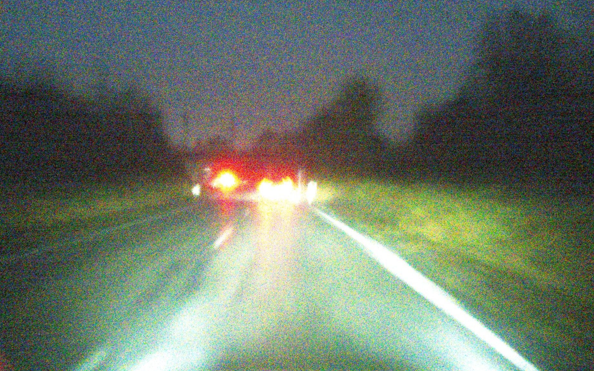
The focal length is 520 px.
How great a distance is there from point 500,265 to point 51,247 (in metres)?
9.90

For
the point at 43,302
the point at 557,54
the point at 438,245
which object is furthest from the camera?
the point at 557,54

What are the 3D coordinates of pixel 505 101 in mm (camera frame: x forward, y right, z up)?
(18619, 7486, 2858)

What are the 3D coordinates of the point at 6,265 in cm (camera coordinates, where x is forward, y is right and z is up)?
(961, -532, -140)

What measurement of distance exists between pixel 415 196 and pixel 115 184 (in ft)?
62.6

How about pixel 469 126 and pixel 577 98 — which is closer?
pixel 577 98

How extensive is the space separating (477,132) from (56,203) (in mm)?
19178

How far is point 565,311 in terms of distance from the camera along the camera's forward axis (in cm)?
674

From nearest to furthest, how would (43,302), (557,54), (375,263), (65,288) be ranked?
(43,302)
(65,288)
(375,263)
(557,54)

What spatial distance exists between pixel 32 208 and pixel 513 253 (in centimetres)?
1652

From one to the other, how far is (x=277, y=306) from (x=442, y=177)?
20.2 metres

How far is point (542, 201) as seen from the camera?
1539cm

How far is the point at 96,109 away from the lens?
110ft

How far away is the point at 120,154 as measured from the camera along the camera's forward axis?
115 ft

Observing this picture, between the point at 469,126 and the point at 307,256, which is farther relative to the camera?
the point at 469,126

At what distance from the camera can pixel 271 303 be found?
650 centimetres

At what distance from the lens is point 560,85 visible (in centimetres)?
1784

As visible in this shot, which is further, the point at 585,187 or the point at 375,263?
the point at 585,187

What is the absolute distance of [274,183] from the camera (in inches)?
1289

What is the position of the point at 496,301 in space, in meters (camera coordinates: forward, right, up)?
(6.78, 2.59, -1.43)

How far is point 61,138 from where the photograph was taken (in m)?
24.8

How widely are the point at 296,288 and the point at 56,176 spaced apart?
19782 mm

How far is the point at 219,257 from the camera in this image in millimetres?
10378
